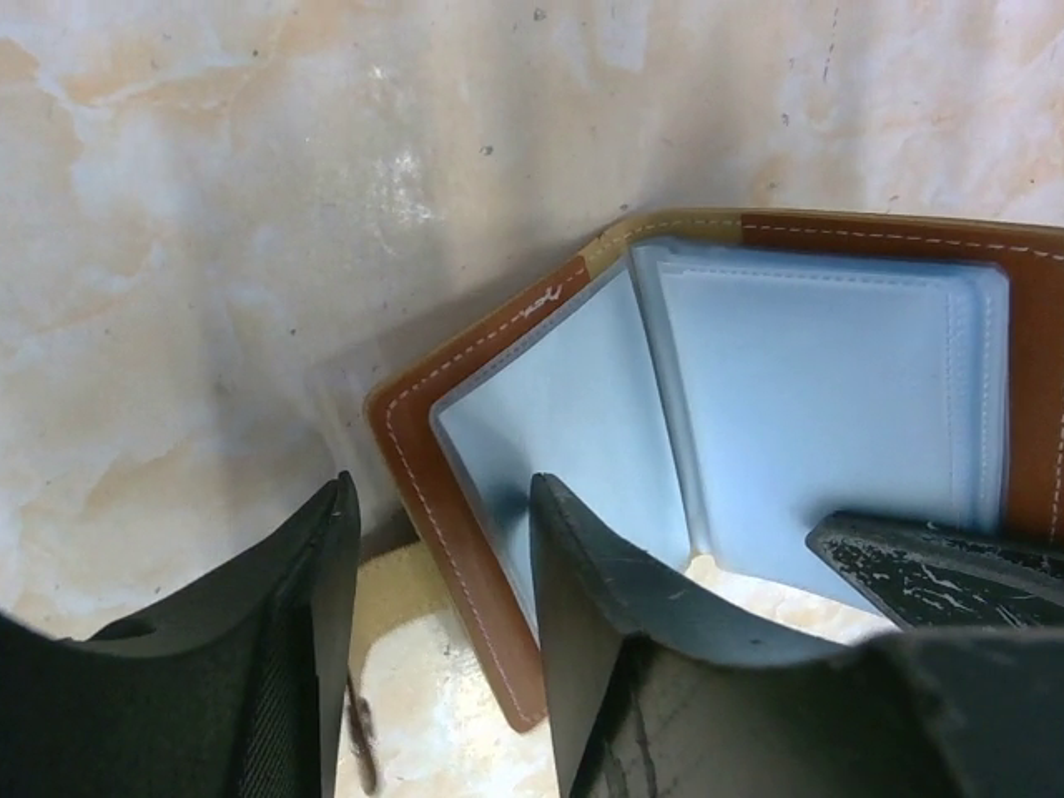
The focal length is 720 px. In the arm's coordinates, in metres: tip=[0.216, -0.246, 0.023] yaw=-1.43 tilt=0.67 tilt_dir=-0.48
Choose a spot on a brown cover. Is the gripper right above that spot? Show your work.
Brown cover: at (1054, 261)
Going straight down, the gripper lands at: (442, 492)
Offset right in the image: about 0.070 m
Offset up in the image: about 0.053 m
Image right, in the arm's axes = (cos(yaw), sin(yaw)) = (cos(-1.43), sin(-1.43)) = (0.140, -0.990)
Image up, in the arm's axes = (-sin(yaw), cos(yaw)) = (0.990, 0.140)
Move = offset right * image right + offset up * image up = 0.070 * (0.140, -0.990) + 0.053 * (0.990, 0.140) = (0.062, -0.062) m
Target = tip + move = (0.216, -0.246) + (0.062, -0.062) = (0.278, -0.308) m
Distance to move = sqrt(0.062^2 + (-0.062)^2) = 0.088 m
Lined up (within 0.02 m)? 0.088 >= 0.02, so no
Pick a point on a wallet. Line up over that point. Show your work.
Wallet: at (765, 369)
Going straight down, the gripper lands at: (442, 492)
Offset right in the image: about 0.061 m
Offset up in the image: about 0.026 m
Image right, in the arm's axes = (cos(yaw), sin(yaw)) = (cos(-1.43), sin(-1.43)) = (0.140, -0.990)
Image up, in the arm's axes = (-sin(yaw), cos(yaw)) = (0.990, 0.140)
Move = offset right * image right + offset up * image up = 0.061 * (0.140, -0.990) + 0.026 * (0.990, 0.140) = (0.034, -0.057) m
Target = tip + move = (0.216, -0.246) + (0.034, -0.057) = (0.250, -0.303) m
Distance to move = sqrt(0.034^2 + (-0.057)^2) = 0.066 m
Lined up before moving (within 0.02 m)? 0.066 >= 0.02, so no
